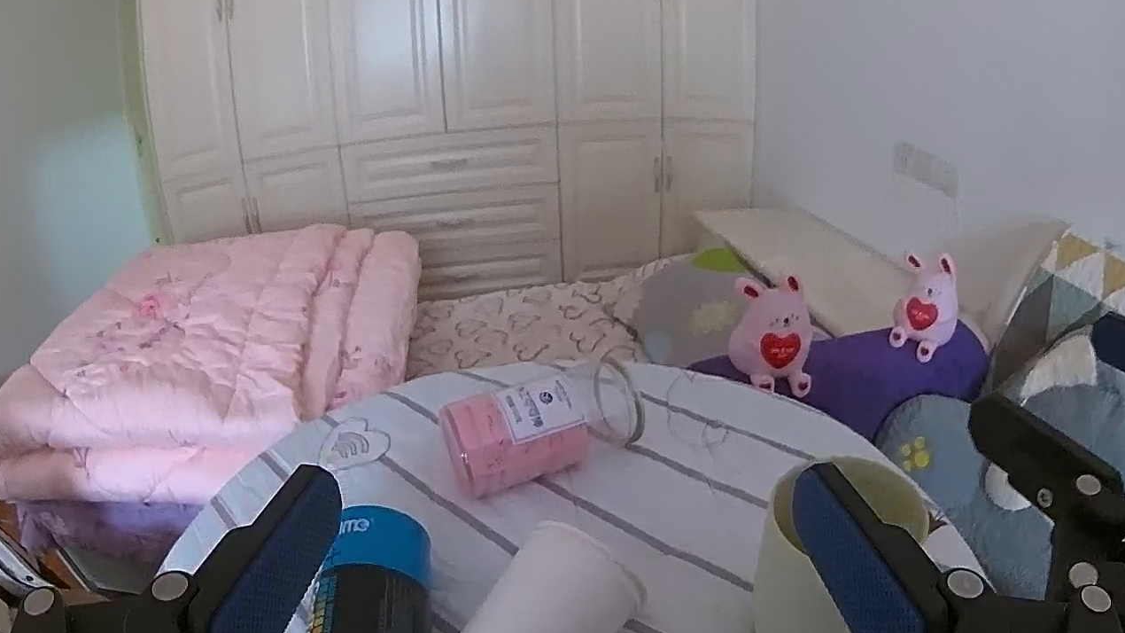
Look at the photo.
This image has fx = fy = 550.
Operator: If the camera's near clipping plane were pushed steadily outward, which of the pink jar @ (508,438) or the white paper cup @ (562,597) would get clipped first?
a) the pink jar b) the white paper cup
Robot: b) the white paper cup
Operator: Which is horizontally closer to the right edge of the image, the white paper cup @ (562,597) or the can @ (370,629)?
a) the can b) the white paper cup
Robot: b) the white paper cup
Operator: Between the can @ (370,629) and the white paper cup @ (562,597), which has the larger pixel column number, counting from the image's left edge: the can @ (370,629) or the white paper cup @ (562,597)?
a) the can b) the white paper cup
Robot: b) the white paper cup
